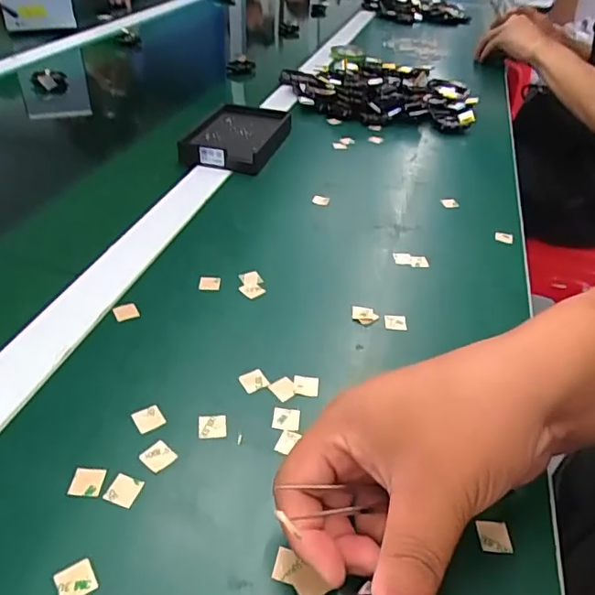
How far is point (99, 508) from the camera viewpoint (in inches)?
10.38

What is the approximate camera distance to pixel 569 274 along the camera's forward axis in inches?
43.53

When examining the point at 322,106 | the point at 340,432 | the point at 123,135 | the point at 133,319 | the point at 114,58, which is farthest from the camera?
the point at 123,135

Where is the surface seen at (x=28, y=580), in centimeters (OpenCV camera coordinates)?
(-11.8, 12.5, 23.4)

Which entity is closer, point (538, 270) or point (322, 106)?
point (322, 106)

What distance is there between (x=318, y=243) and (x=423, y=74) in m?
0.433

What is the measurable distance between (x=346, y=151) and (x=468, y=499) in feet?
1.624

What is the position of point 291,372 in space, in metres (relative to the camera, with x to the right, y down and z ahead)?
(-0.004, 0.048, 0.343)

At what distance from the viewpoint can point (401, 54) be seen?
3.312ft

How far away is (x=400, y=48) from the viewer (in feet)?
3.418

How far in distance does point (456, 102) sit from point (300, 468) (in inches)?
25.70

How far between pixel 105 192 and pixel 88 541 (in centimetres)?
33.8

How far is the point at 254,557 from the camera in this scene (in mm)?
249

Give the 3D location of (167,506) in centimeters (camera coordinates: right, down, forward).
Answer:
(-6.5, 10.6, 26.9)

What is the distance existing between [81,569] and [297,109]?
0.621 m

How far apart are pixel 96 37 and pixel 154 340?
833mm

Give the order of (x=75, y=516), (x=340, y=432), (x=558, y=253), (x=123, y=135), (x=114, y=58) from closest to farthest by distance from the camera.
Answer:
1. (x=340, y=432)
2. (x=75, y=516)
3. (x=558, y=253)
4. (x=114, y=58)
5. (x=123, y=135)

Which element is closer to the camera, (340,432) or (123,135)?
(340,432)

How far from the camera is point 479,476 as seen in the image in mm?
206

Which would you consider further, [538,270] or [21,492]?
[538,270]

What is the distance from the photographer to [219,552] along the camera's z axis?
25.1 cm

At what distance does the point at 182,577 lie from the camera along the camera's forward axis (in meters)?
0.242

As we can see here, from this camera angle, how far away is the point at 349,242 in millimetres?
470
